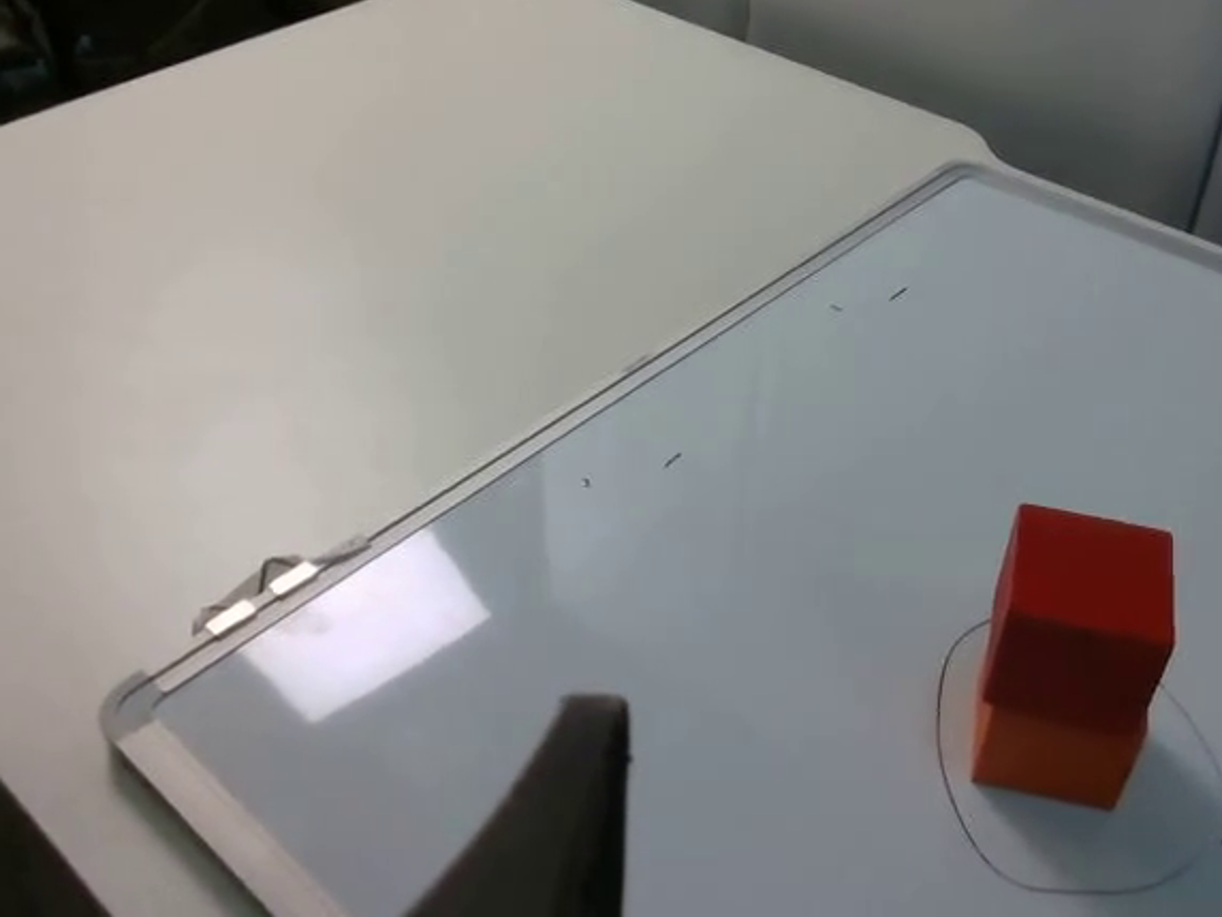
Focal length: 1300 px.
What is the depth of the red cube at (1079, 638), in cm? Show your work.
Real span ≈ 6.8 cm
Opposite edges: (1063, 720), (1105, 519)
Apparent span = √((1105 - 1063)² + (720 - 519)²) = 205 px
Distance = focal length · real span / apparent span = 1300 · 6.8 / 205 = 43.1 cm
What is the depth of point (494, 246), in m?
0.76
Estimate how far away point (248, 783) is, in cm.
47.4
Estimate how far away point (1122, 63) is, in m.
0.84
